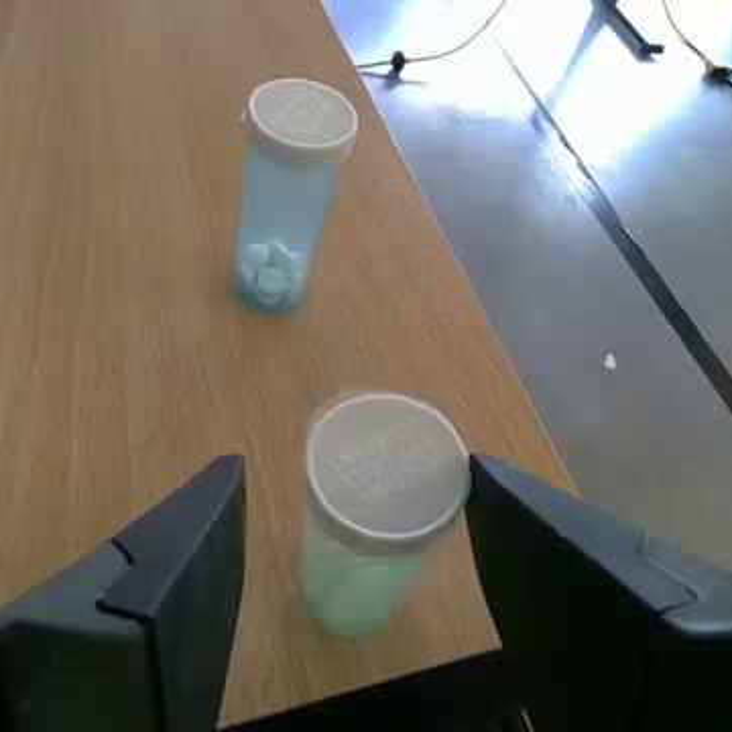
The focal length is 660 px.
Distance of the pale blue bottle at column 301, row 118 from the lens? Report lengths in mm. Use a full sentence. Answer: Along the camera's viewing axis, the pale blue bottle at column 301, row 118 is 149 mm out.
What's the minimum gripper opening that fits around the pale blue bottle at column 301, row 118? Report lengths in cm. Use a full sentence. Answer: The estimated width of the pale blue bottle at column 301, row 118 is 2.2 cm.
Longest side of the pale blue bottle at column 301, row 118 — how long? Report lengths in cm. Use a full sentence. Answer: The longest side of the pale blue bottle at column 301, row 118 is approximately 6.2 cm.
